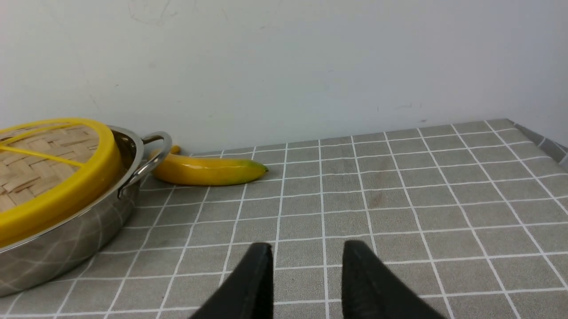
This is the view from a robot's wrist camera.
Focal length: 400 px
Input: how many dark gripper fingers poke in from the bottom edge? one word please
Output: two
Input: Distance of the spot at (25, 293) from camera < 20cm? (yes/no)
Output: No
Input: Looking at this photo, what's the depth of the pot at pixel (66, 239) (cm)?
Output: 37cm
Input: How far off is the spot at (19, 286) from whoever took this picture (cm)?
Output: 38cm
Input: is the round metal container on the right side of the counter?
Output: no, the round metal container is on the left side.
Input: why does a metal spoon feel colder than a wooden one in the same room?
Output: metal conducts heat away from your hand faster than wood does.
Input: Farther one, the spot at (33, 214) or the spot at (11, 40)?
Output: The spot at (11, 40)
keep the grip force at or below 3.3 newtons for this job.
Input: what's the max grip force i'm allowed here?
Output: 3.3 newtons
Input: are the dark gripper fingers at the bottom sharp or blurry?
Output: blurry, out of focus
